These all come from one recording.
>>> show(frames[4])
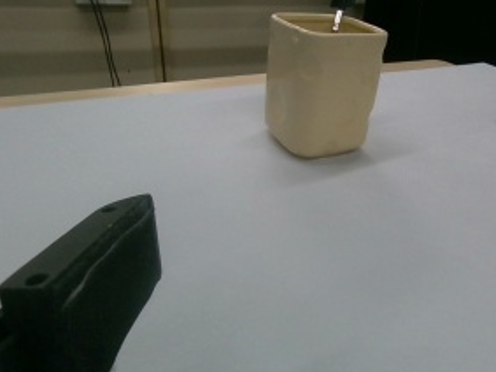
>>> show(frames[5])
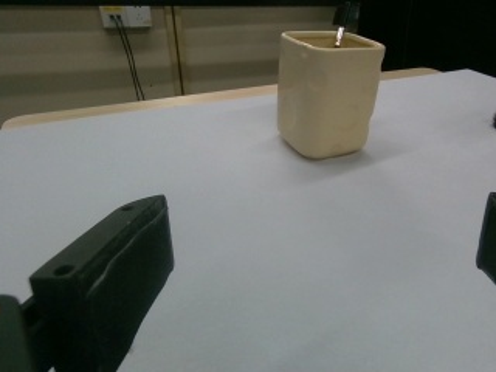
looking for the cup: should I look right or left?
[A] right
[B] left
A

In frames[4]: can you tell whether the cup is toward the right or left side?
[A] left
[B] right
B

